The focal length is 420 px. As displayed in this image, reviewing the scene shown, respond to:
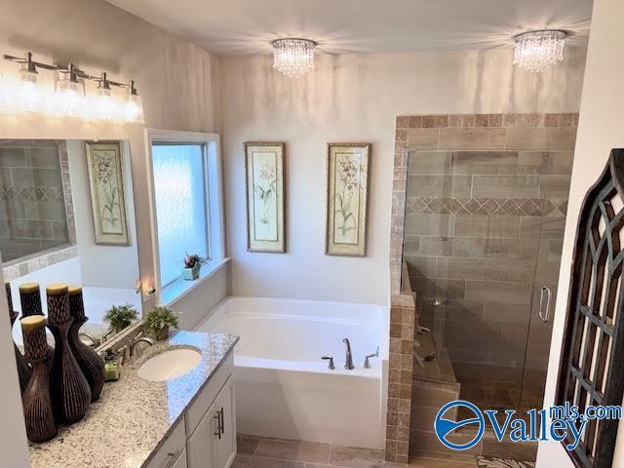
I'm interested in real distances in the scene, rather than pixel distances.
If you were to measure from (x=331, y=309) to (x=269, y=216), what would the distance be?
3.34ft

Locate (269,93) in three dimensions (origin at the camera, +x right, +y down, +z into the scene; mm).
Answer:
(-364, -1209, 3572)

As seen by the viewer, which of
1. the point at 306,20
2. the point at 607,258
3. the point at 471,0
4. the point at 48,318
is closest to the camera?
the point at 607,258

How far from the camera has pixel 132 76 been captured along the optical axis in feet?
7.75

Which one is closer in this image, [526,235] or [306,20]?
[306,20]

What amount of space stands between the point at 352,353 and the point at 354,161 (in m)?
1.64

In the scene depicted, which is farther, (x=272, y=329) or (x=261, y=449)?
(x=272, y=329)

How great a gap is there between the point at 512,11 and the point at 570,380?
196cm

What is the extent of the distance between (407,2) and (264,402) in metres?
2.58

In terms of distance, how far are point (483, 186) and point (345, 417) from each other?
2.14 metres

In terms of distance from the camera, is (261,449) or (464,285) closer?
(261,449)

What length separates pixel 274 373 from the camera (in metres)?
2.79

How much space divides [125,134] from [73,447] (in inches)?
61.3

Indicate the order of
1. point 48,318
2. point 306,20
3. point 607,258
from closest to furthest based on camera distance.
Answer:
point 607,258 → point 48,318 → point 306,20

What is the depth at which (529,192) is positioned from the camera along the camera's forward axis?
3.40m

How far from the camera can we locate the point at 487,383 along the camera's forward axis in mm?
3484

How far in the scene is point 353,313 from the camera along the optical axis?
376 cm

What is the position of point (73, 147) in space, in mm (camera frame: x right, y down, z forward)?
(-1104, -399, 1927)

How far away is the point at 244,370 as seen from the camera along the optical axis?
9.24ft

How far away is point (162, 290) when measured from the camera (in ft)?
9.83

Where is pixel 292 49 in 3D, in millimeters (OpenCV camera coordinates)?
(-132, -1286, 2896)

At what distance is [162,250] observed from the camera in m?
3.07

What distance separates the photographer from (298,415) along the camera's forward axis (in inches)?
112
